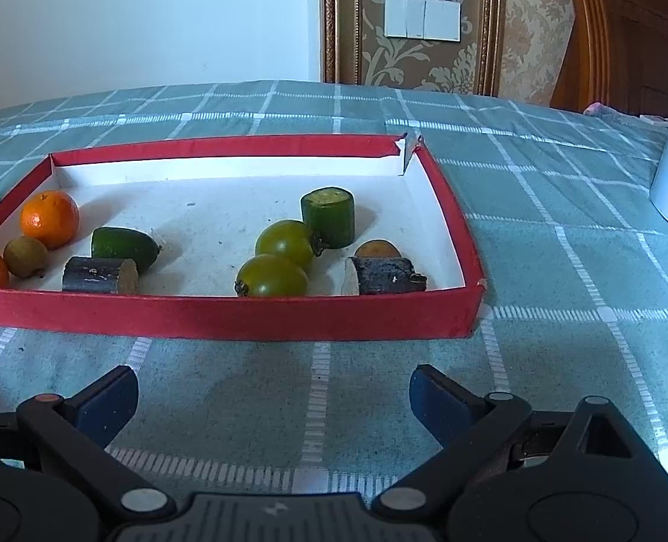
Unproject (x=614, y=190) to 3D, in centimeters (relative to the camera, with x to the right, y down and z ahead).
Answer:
(29.7, -8.1, 38.9)

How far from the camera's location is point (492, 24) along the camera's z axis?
2.694 ft

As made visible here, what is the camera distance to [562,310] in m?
0.242

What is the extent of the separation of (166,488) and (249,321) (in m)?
0.084

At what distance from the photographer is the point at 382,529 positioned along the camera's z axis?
0.169 feet

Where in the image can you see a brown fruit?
(375, 248)

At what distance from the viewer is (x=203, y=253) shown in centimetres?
26.6

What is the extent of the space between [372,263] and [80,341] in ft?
0.508

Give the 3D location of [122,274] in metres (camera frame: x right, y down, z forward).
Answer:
(-0.103, 0.002, 0.199)

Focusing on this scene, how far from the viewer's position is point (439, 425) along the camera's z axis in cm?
11.0

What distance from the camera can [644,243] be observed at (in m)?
0.309

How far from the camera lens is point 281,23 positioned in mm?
799

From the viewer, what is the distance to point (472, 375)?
202mm

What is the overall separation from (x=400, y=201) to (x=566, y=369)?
0.567ft

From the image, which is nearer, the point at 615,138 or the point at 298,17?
the point at 615,138

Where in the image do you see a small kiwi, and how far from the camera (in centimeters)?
(24, 256), 22.3 centimeters

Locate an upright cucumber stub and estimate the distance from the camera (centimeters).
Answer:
[328, 216], 25.8 centimeters

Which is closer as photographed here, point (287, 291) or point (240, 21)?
point (287, 291)

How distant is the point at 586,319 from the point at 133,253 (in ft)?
0.887

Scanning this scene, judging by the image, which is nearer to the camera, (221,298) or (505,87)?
(221,298)

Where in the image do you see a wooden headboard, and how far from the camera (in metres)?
(615,44), 0.833 metres

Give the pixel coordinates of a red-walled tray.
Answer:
[220, 321]
